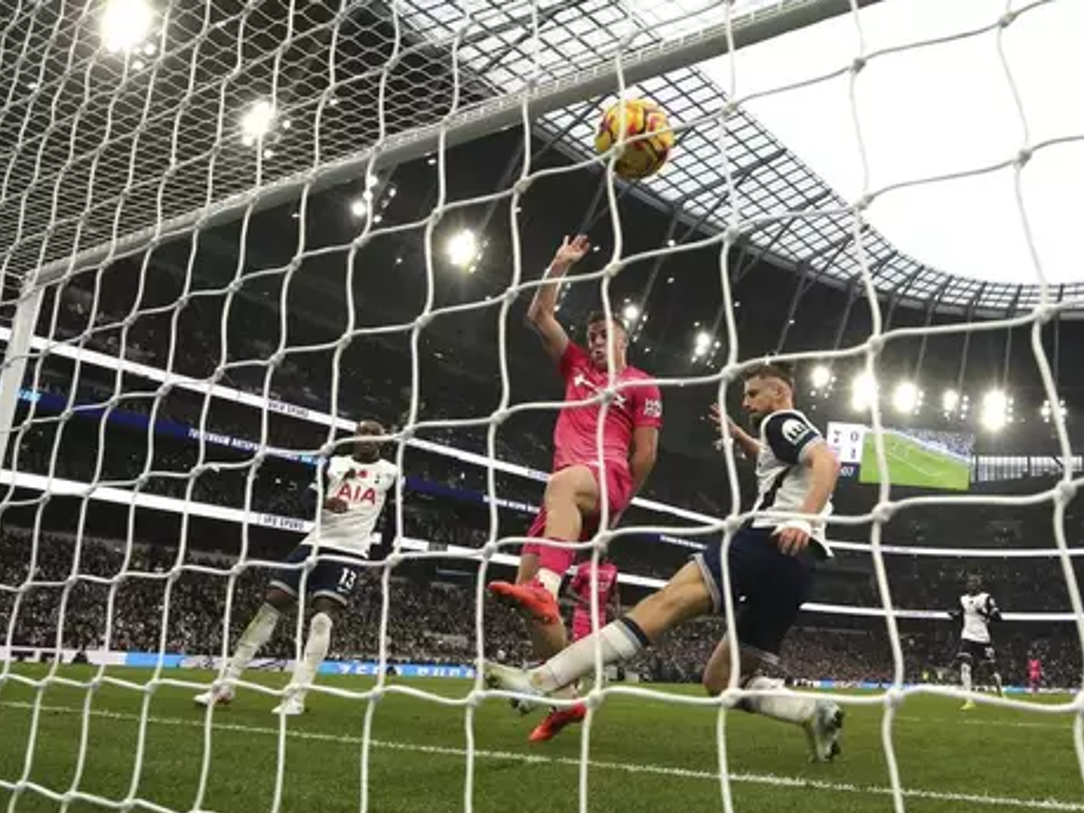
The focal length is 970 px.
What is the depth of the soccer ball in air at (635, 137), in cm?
323.4
